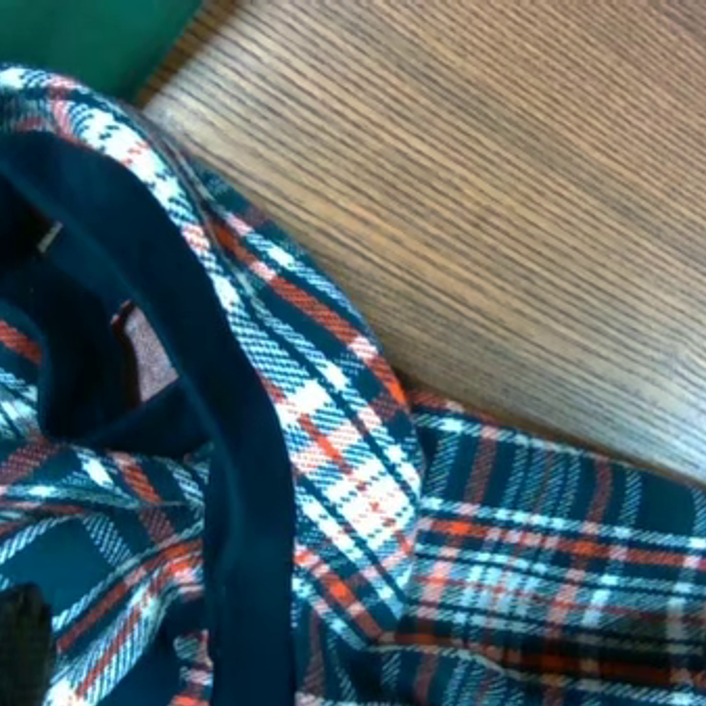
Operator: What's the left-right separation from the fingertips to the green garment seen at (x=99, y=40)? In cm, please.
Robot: Relative to the jaws, the side-to-side position of the green garment seen at (x=99, y=40) is 6.3 cm to the left.
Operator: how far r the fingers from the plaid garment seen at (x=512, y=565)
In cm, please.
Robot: The straight-line distance between the gripper tips and the plaid garment seen at (x=512, y=565) is 11.8 cm.
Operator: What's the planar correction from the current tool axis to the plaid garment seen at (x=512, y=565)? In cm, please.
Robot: In the gripper's frame, pointing the fingers straight at the plaid garment seen at (x=512, y=565) calls for a shift of 3.9 cm to the right and 6.9 cm down.
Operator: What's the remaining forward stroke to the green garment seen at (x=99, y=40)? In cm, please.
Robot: The fingertips would come level with the green garment seen at (x=99, y=40) after a forward move of 9.7 cm.
